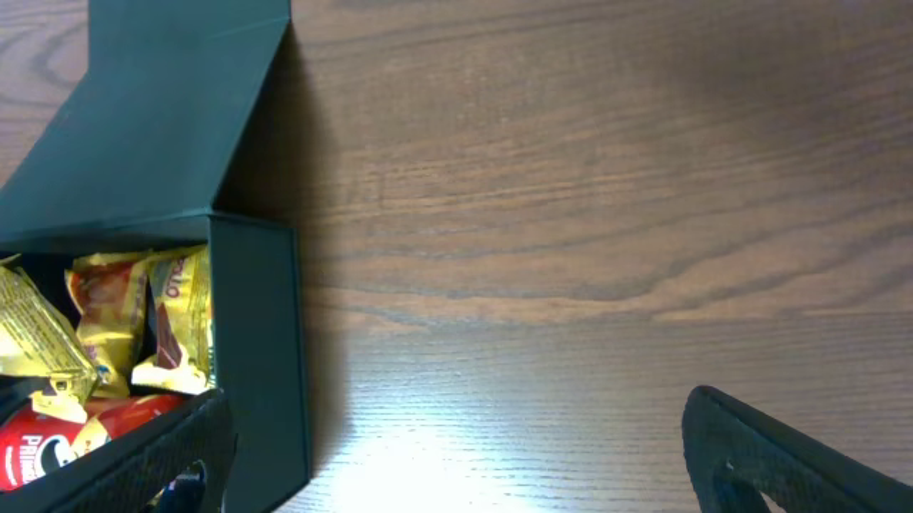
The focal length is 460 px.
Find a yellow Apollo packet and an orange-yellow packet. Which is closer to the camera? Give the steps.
Yellow Apollo packet: at (176, 369), depth ~ 30.8 cm
Orange-yellow packet: at (43, 354), depth ~ 24.7 cm
Depths: 24.7 < 30.8
Answer: orange-yellow packet
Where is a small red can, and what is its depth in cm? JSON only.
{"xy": [43, 441], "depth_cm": 29.2}
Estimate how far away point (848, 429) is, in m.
0.242
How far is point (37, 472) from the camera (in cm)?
29.2
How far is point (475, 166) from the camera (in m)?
0.304
